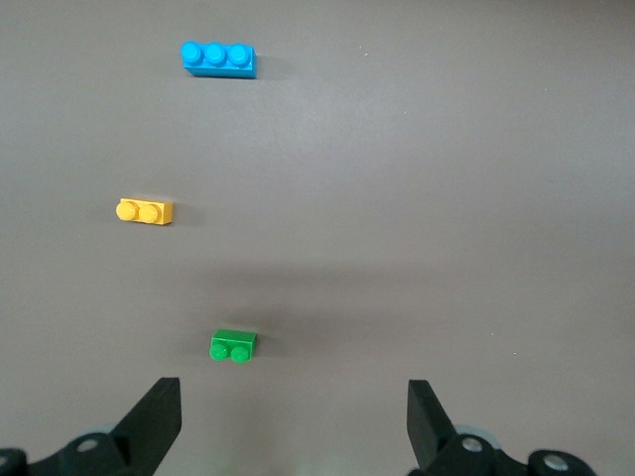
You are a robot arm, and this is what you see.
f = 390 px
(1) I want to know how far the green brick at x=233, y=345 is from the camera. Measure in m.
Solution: 0.588 m
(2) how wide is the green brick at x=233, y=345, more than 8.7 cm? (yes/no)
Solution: no
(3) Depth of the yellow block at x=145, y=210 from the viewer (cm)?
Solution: 54.2 cm
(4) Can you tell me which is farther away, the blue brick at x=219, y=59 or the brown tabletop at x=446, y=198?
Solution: the brown tabletop
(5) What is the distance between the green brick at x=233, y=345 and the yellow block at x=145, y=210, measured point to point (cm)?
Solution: 23.8 cm
